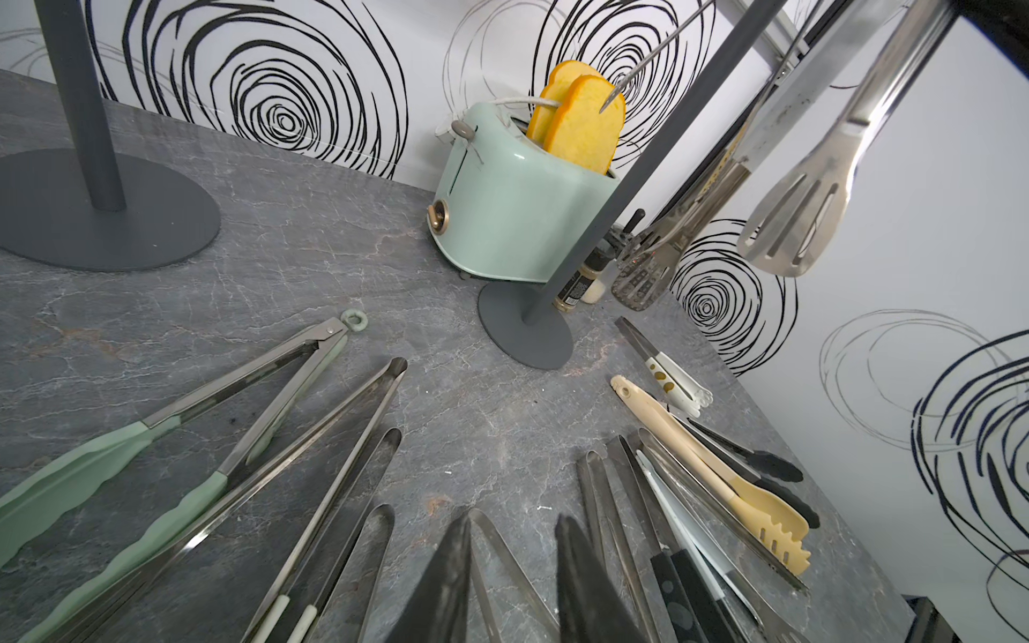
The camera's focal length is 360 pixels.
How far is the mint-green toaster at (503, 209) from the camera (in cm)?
38.5
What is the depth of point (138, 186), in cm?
31.5
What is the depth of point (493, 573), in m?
0.262
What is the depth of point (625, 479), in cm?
37.6
